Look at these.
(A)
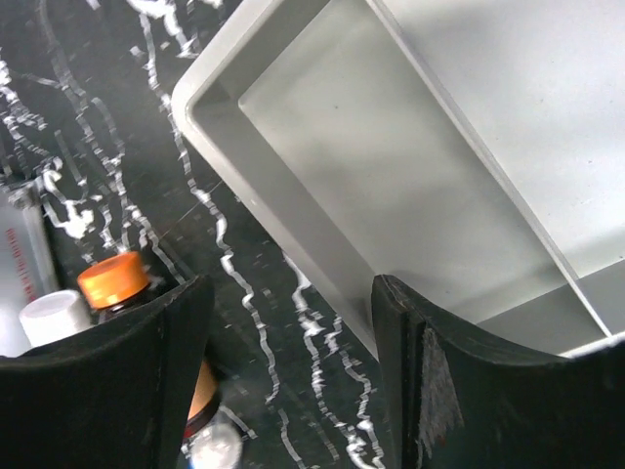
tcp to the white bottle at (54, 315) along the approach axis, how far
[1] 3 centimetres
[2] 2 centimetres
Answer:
[2] 2 centimetres
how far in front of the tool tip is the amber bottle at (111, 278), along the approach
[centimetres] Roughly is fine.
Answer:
2 centimetres
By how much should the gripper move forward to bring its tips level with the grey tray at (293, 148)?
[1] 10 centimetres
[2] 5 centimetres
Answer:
[2] 5 centimetres
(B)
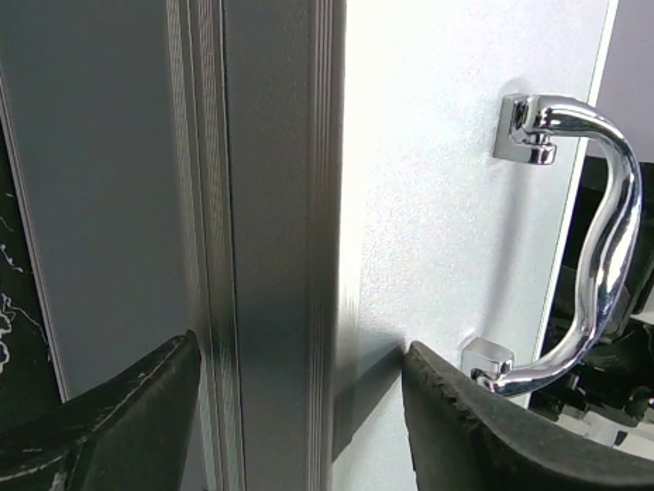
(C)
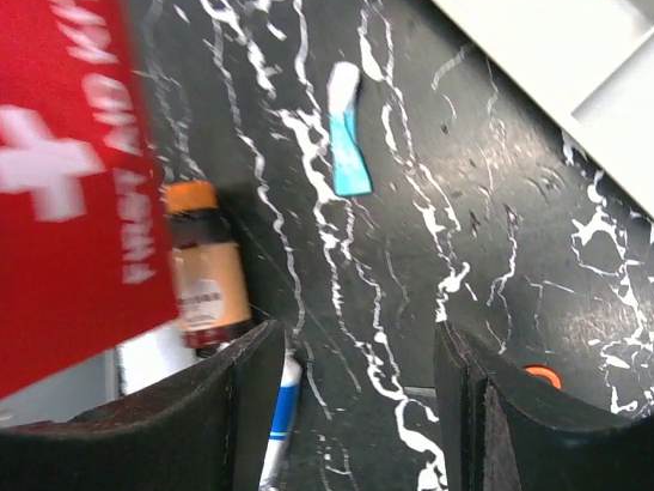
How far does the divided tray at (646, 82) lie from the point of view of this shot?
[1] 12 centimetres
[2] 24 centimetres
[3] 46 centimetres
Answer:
[2] 24 centimetres
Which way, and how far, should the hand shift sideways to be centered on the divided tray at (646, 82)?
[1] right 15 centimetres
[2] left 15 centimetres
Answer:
[1] right 15 centimetres
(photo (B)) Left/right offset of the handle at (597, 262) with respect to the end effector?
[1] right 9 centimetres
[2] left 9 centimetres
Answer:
[1] right 9 centimetres
